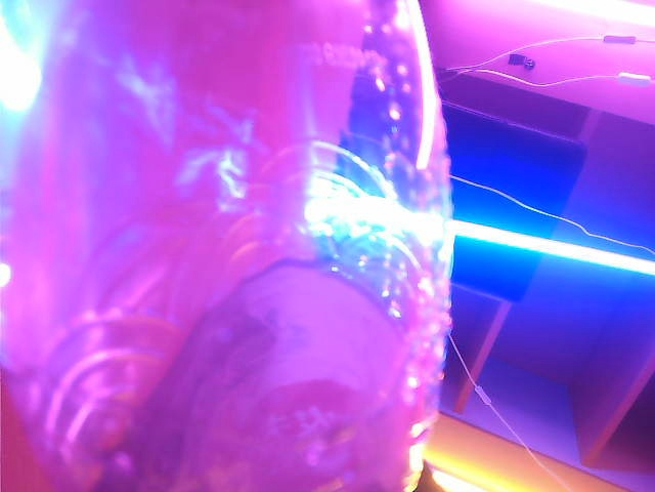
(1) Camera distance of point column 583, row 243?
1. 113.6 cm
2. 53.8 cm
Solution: 1
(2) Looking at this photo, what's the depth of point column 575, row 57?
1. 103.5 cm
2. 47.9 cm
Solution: 1
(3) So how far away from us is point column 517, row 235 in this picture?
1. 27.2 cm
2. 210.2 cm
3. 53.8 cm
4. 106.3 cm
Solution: 4
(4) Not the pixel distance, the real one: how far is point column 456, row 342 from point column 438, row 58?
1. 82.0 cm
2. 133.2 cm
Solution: 1
